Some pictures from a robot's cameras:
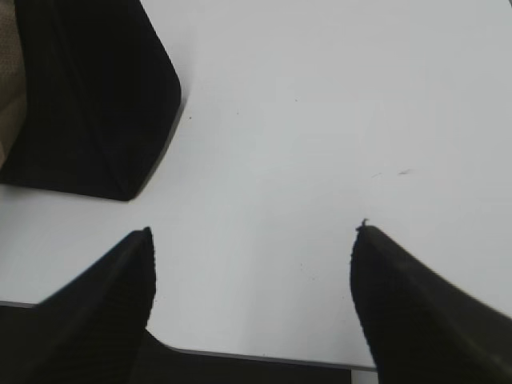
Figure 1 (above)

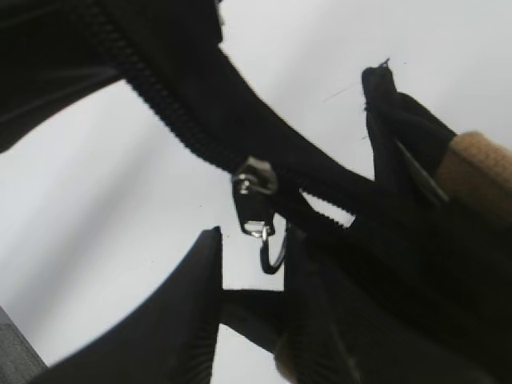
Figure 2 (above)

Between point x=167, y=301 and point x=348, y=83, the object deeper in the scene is point x=348, y=83.
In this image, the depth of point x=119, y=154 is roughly 16.0 inches.
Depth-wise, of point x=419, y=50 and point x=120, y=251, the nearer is point x=419, y=50.
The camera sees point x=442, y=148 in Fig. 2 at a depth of 4.7 inches.
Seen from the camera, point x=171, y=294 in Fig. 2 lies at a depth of 3.2 inches.
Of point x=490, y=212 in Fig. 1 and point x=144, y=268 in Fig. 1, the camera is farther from point x=490, y=212 in Fig. 1.
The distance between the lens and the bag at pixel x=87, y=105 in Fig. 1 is 12.4 inches.
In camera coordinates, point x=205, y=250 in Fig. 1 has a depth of 13.9 inches.
